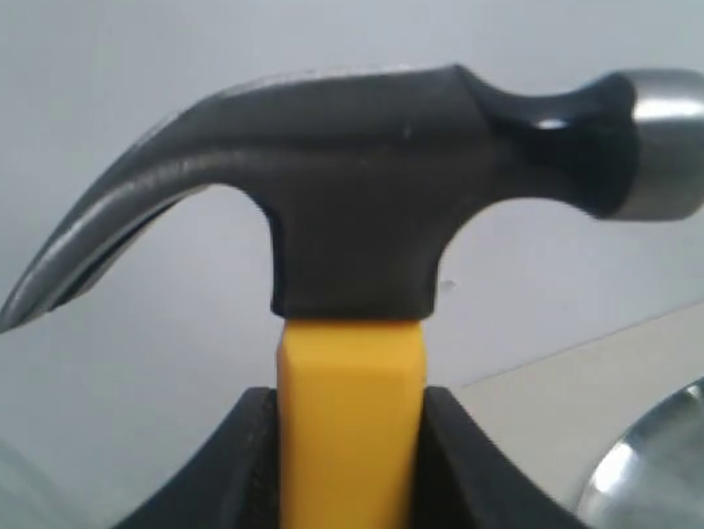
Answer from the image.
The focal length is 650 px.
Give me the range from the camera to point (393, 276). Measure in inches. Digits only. 4
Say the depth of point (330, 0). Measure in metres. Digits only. 0.55
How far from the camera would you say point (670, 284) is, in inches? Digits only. 23
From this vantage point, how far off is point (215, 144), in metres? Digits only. 0.09
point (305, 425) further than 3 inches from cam yes
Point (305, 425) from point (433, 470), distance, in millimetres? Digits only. 20
